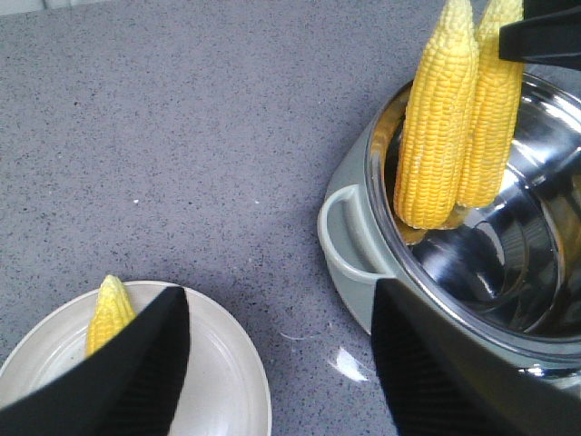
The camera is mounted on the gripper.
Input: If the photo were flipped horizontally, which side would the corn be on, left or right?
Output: left
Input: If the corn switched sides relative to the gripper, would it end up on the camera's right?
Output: no
